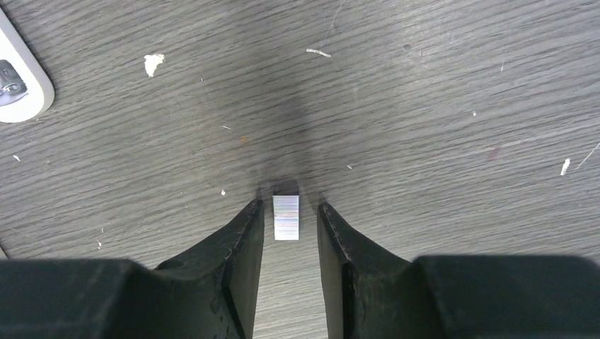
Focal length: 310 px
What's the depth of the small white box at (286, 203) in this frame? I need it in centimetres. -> 15 centimeters
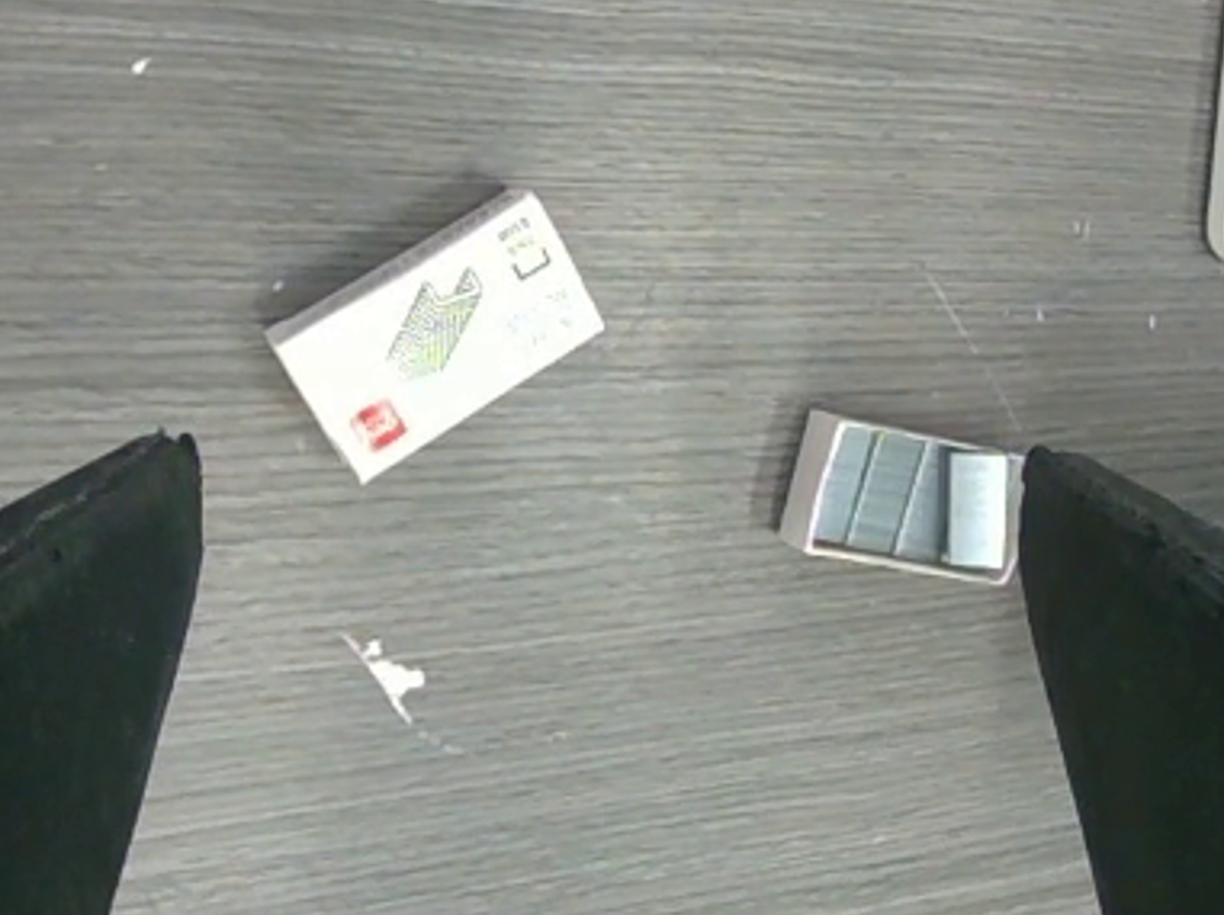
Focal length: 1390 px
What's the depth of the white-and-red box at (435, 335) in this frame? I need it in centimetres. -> 25 centimeters
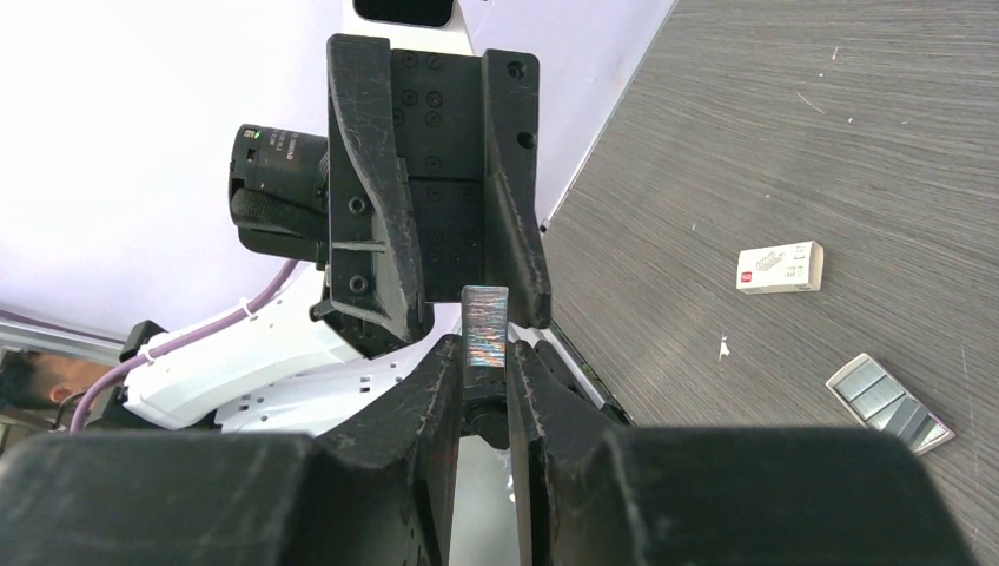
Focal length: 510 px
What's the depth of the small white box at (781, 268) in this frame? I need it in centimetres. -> 36 centimeters
